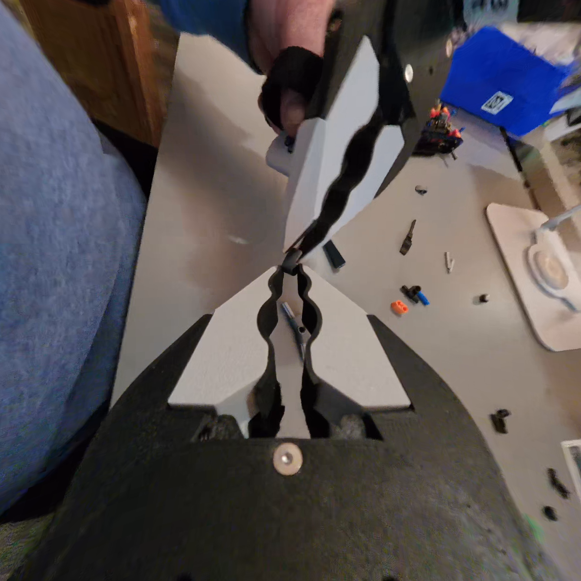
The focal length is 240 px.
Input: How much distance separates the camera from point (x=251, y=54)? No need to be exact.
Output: 7 inches.
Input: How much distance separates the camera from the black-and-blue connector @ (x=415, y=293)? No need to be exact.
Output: 10 inches.
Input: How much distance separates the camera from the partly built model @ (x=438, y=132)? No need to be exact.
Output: 14 inches.
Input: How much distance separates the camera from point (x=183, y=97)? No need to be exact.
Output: 10 inches.
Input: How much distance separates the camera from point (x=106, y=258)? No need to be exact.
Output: 6 inches.
